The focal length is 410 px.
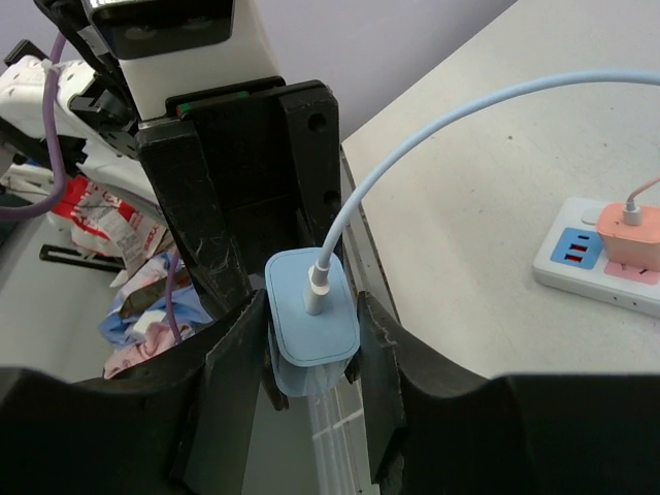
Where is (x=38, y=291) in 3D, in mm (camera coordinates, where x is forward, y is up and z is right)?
(2348, -222, -1715)

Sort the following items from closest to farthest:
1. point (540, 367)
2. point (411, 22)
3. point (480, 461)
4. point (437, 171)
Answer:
point (480, 461)
point (540, 367)
point (437, 171)
point (411, 22)

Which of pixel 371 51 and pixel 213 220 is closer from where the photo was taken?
pixel 213 220

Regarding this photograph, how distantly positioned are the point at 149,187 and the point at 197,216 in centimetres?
33.8

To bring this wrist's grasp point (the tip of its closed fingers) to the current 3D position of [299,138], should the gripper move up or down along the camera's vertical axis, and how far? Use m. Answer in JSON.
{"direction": "up", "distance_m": 0.062}

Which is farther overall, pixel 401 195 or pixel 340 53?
pixel 340 53

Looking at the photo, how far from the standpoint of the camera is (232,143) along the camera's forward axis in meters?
0.17

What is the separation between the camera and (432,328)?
1.374 feet

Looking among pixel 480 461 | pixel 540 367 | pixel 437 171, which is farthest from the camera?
pixel 437 171

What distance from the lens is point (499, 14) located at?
669mm

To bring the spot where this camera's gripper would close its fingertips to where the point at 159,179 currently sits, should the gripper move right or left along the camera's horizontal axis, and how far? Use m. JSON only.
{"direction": "left", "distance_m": 0.057}

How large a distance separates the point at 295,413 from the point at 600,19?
600 millimetres

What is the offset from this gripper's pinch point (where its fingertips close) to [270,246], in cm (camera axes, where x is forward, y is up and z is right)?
(6.2, 2.0, -2.5)

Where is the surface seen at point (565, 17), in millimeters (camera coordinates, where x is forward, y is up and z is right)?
(524, 310, 309)

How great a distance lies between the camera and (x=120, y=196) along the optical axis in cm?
74.6

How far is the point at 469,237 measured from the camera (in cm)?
44.6

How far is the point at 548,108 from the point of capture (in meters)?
0.47

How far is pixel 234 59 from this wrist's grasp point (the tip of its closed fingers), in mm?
99

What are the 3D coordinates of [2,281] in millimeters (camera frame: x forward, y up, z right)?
(2270, -156, -1864)

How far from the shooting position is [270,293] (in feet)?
0.46

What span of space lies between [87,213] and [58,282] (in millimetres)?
1935

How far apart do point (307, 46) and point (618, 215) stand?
0.55m

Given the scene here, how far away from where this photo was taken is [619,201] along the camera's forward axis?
35.8 cm

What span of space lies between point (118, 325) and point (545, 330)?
753 mm

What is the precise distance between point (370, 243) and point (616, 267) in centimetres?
30.2

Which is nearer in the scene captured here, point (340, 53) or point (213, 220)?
point (213, 220)

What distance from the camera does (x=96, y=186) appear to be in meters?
0.90
